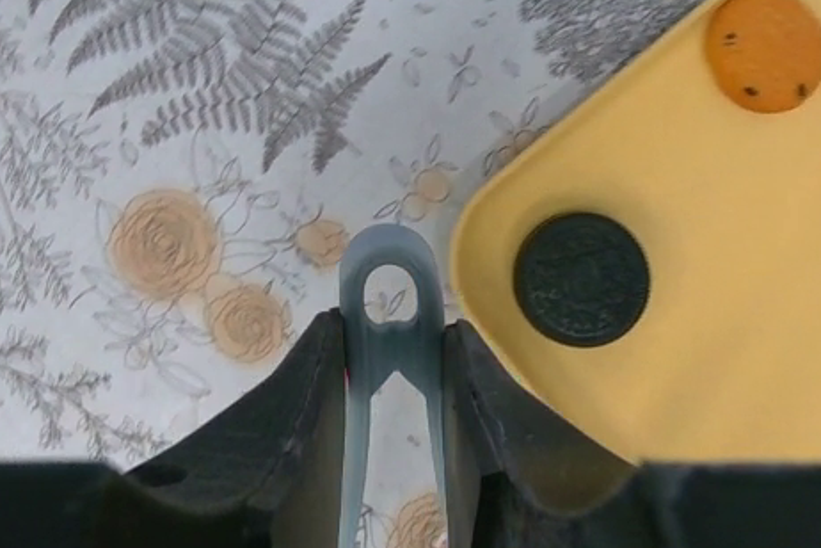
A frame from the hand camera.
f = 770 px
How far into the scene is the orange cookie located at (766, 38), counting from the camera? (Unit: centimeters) 26.6
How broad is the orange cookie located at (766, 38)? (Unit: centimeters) 4.4
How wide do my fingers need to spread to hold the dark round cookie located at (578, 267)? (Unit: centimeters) 4.5
